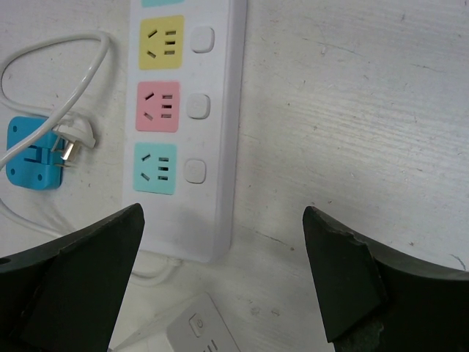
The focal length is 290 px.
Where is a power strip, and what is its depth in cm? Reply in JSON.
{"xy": [186, 48], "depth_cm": 18.4}
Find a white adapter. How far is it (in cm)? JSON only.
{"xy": [193, 326], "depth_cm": 18.6}
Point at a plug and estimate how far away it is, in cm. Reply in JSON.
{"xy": [74, 128], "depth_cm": 22.7}
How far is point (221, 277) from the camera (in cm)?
21.8
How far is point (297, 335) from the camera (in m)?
0.200
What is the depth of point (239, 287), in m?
0.213
